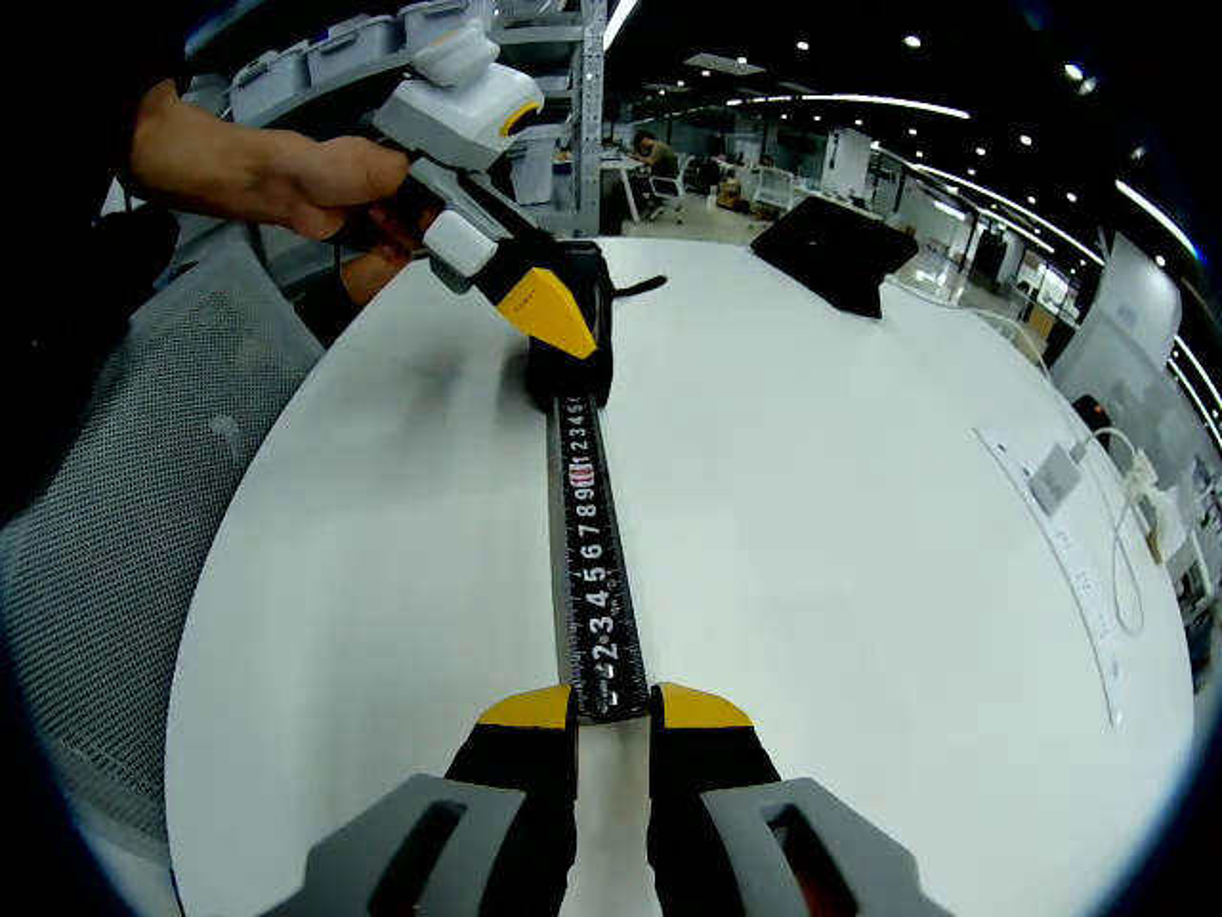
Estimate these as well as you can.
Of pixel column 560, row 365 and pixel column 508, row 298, pixel column 560, row 365 is lower.
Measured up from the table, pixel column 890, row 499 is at 0.00 meters.
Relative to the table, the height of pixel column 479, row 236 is 0.10 meters.
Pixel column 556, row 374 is 0.03 meters above the table.
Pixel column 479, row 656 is 0.00 meters above the table.
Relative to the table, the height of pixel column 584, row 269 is 0.08 meters.
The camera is 0.14 meters above the table.
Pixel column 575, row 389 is 0.02 meters above the table.
